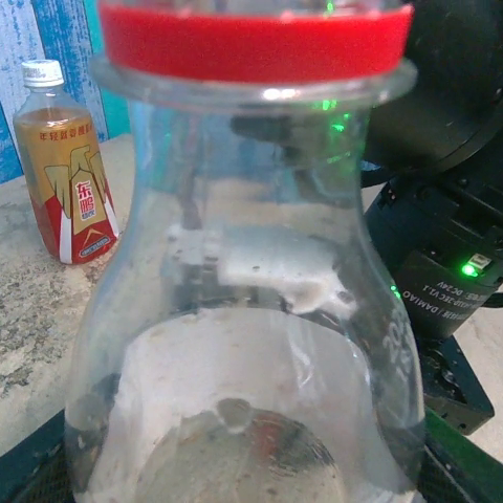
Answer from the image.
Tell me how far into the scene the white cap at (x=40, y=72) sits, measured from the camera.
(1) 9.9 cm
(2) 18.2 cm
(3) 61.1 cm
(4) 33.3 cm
(4)
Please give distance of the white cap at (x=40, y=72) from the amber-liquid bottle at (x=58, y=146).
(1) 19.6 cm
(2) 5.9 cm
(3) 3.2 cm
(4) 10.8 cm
(2)
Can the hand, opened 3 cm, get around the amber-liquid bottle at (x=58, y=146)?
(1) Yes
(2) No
(2)
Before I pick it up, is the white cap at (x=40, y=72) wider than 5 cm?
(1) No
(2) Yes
(1)
